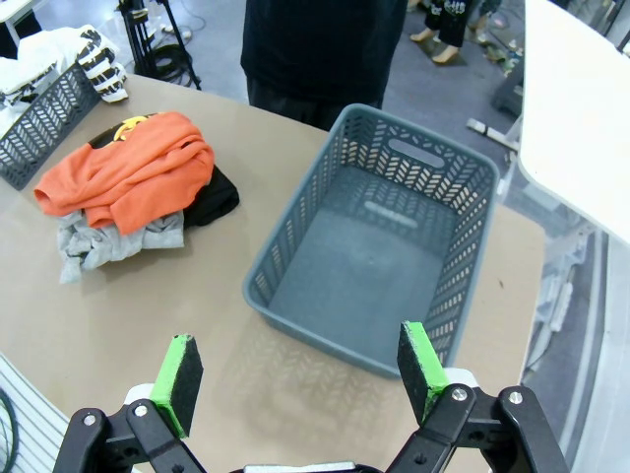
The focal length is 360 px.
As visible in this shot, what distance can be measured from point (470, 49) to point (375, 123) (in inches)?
93.12

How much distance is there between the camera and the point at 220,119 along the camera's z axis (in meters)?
0.594

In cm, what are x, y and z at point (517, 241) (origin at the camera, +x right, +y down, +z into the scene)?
(33.1, -0.9, 52.4)

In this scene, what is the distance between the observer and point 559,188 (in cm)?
58.9

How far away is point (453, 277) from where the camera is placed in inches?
16.84

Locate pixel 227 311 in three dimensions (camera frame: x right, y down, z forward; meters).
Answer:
(-0.116, 0.086, 0.460)

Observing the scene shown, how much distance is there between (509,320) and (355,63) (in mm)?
534

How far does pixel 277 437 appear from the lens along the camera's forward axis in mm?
400

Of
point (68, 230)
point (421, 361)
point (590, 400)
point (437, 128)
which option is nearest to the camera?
point (421, 361)

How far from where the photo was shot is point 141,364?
423 millimetres

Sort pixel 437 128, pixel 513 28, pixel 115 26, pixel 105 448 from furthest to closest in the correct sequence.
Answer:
pixel 513 28, pixel 115 26, pixel 437 128, pixel 105 448

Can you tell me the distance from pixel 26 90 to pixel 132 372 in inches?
21.93

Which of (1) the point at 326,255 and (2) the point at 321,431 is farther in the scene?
(1) the point at 326,255

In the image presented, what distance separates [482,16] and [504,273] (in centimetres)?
264.7

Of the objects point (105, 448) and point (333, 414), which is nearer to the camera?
point (105, 448)

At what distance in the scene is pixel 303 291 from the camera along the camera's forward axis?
0.473 meters

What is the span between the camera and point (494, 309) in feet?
1.563

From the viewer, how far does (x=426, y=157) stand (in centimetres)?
50.0

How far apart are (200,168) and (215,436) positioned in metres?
0.346

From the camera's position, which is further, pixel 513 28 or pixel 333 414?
pixel 513 28

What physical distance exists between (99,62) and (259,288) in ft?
1.739

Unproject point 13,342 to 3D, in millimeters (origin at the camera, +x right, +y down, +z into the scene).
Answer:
(-484, 152, 409)

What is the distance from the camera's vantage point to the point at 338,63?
2.071ft
